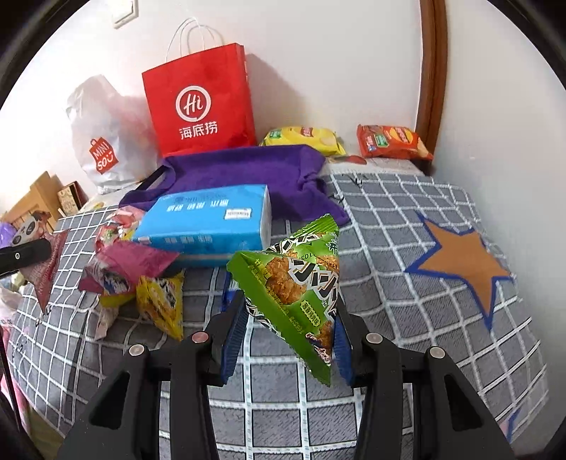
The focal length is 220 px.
[INFO] direct distance the surface at [157, 148]–the surface at [203, 148] (inches): 6
[INFO] lens-to-surface at [287, 102] distance (inches): 18
[INFO] closest to lens, the surface at [237, 335] or the surface at [157, 148]: surface at [237, 335]
[INFO] the surface at [203, 148] range from camera (inches): 17
[INFO] depth diff the surface at [430, 211] - the surface at [342, 363] (inches): 8
